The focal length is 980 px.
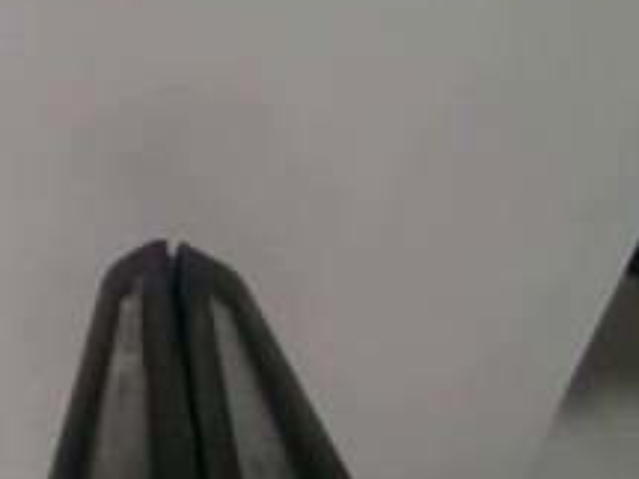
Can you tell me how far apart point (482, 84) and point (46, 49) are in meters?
0.15

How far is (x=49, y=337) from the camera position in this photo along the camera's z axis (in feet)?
1.25

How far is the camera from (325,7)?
1.077 feet

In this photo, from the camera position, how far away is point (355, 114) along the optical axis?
0.36 m

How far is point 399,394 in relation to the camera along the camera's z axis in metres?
0.46

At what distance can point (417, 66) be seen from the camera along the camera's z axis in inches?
13.92

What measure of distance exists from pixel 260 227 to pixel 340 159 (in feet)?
0.13

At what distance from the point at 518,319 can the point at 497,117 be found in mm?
109

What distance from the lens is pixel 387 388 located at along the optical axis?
1.497ft

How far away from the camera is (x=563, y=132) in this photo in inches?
15.32

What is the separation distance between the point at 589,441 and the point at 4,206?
0.55m

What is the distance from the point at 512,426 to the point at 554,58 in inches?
7.90

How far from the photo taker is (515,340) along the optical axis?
1.496ft

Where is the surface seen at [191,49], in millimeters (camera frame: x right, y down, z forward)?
(-43, -62, 323)

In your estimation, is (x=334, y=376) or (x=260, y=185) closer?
(x=260, y=185)

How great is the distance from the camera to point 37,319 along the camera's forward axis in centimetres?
37.4

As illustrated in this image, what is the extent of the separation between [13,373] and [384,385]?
0.17m

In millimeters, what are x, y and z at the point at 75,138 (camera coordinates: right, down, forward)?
(-84, -35, 330)

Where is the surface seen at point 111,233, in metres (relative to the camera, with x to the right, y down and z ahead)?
(-0.078, -0.003, 0.359)
